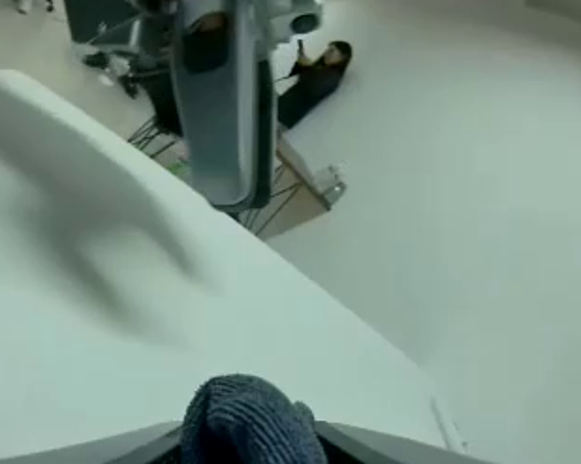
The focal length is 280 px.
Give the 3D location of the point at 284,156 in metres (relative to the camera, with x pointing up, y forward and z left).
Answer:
(0.380, 1.442, 0.026)

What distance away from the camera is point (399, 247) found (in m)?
1.219

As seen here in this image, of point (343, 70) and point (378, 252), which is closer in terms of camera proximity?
point (378, 252)

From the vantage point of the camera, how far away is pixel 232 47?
0.109 metres

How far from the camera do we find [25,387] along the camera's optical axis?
0.079 metres

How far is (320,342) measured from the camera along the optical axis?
1.122 feet

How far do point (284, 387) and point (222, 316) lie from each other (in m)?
0.086

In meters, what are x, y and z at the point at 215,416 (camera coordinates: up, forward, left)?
(-0.055, 0.072, 0.022)

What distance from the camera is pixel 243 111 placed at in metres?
0.121

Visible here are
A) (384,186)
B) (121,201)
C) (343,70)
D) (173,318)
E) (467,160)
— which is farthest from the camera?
(343,70)

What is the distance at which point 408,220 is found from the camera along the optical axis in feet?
4.110

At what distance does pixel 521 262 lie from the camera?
879 millimetres

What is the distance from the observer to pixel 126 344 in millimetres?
136

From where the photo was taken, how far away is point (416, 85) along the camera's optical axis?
1664 millimetres

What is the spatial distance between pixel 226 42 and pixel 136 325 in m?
0.156

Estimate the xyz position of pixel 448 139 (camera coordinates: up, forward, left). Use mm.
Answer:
(470, 1330, -774)

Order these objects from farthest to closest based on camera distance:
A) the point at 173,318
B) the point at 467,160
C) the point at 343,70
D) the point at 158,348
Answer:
the point at 343,70
the point at 467,160
the point at 173,318
the point at 158,348

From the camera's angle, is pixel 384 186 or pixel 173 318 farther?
pixel 384 186

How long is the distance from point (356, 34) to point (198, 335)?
3.100 meters

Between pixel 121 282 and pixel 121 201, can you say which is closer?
pixel 121 282

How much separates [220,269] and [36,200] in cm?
16.5

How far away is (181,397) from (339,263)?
1.259 metres

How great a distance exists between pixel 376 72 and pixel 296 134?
75.2 centimetres
